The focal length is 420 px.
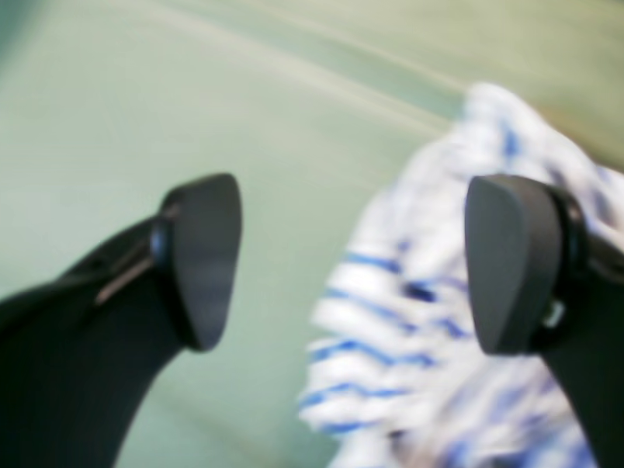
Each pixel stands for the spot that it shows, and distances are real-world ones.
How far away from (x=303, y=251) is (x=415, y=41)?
156 mm

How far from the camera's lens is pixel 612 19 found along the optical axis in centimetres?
23.7

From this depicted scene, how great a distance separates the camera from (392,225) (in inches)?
9.67

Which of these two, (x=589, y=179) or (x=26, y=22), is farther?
(x=26, y=22)

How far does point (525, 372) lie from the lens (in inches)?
7.68

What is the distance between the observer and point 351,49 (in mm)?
280

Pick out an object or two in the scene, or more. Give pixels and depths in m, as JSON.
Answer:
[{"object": "shirt", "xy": [394, 331], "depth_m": 0.232}]

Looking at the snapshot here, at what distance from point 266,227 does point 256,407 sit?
0.343 ft

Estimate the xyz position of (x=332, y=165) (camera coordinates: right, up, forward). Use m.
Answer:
(0.014, 0.043, 0.265)

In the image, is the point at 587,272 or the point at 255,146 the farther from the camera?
the point at 255,146

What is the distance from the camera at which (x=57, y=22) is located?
35.7 centimetres

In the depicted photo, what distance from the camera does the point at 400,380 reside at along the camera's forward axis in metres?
0.224

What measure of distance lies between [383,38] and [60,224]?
25.4 cm

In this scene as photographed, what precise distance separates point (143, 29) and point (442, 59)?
225 millimetres

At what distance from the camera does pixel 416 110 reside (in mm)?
259

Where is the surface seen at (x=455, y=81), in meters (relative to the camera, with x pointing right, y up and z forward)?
(0.091, 0.096, 0.257)

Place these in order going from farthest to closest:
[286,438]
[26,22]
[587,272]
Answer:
[26,22], [286,438], [587,272]

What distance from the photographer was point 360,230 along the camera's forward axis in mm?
251
